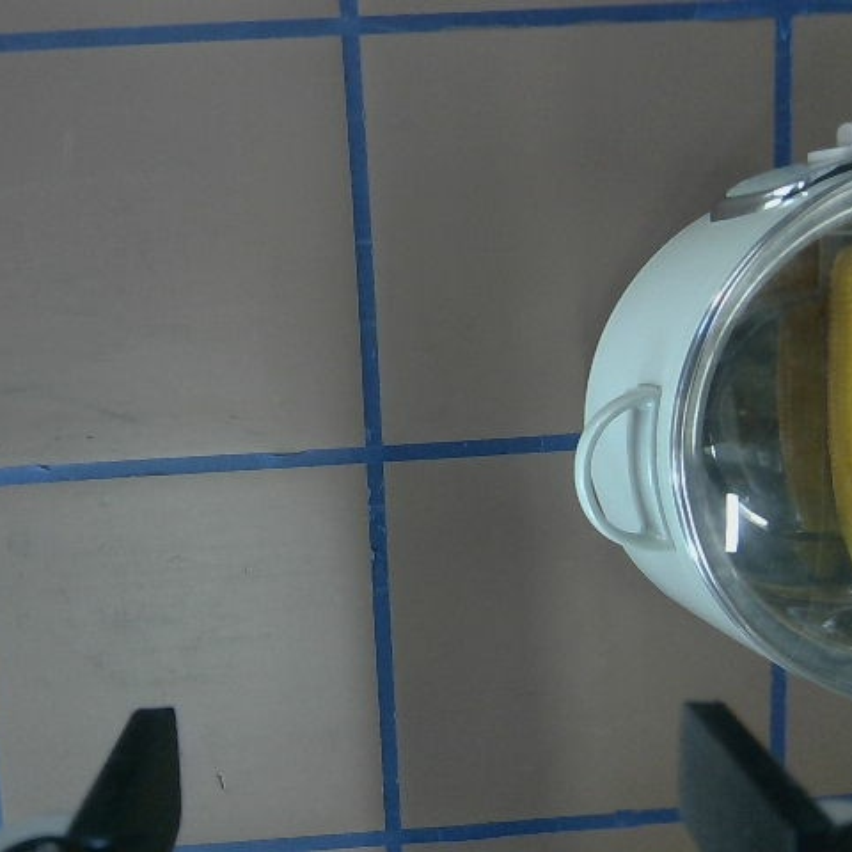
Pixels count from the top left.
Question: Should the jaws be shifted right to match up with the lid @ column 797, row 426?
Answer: yes

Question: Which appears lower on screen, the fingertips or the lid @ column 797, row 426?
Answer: In the shot, the fingertips appear lower than the lid @ column 797, row 426.

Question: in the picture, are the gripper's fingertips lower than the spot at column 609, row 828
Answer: No.

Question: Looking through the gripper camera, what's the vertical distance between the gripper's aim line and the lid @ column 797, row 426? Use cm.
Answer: You need 3.0 cm up.

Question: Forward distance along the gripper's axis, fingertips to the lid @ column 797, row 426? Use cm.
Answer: Roughly 27.3 cm.

